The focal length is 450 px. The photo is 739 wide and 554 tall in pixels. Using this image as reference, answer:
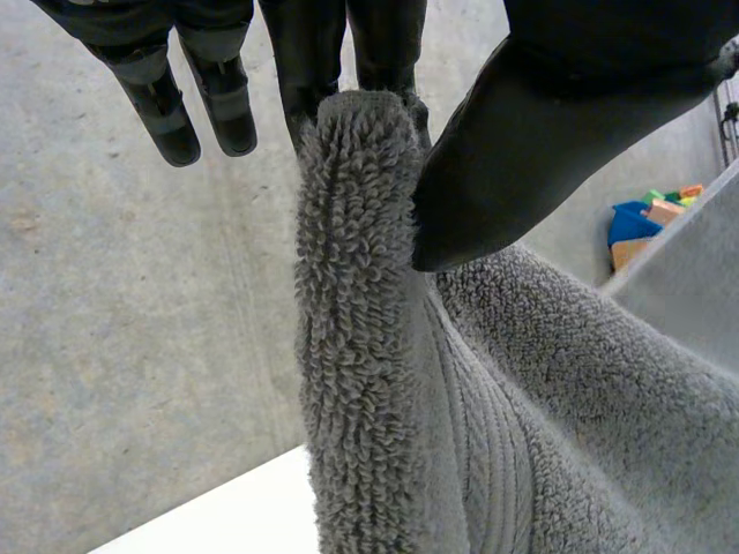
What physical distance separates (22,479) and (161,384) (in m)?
0.18

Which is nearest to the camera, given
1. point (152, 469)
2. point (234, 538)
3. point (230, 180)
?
point (234, 538)

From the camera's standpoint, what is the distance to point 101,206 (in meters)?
0.60

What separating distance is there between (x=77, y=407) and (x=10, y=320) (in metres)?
0.13

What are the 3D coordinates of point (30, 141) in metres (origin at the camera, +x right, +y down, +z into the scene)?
(-0.420, -0.172, 0.554)

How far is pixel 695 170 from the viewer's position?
187.9cm

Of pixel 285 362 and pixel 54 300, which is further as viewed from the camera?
pixel 285 362

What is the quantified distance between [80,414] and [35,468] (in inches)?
2.77

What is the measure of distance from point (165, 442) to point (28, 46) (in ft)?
1.77

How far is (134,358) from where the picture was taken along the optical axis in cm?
60.7

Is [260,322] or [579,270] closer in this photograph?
[260,322]

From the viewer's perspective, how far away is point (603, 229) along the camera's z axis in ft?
4.78

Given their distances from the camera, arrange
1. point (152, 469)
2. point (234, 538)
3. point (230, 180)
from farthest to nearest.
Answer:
point (230, 180) > point (152, 469) > point (234, 538)

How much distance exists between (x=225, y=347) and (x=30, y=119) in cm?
38.5

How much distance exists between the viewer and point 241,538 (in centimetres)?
51.1

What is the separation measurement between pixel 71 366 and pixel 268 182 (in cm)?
38.8

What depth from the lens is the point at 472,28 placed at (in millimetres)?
1096

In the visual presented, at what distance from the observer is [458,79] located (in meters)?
1.06

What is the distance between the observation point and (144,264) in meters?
0.62

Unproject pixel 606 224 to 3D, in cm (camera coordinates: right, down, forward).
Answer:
(76.9, -18.4, 146.9)

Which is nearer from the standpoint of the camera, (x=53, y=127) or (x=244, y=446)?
(x=53, y=127)

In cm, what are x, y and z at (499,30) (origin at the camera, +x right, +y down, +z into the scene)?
(33.2, -64.7, 116.1)

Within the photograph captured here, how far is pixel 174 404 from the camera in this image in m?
0.63
